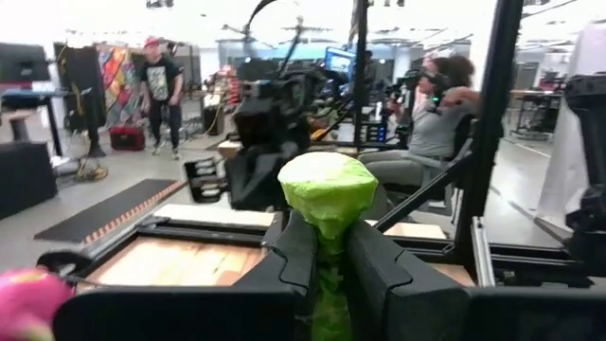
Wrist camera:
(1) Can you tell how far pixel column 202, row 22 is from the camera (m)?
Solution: 5.043 metres
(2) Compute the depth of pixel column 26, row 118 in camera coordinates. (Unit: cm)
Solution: 312.3 centimetres
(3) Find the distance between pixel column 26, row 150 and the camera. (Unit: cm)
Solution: 272.2 centimetres
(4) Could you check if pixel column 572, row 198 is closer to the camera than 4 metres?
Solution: yes
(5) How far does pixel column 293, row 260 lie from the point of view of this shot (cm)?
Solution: 6.9 centimetres
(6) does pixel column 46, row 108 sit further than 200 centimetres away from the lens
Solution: yes
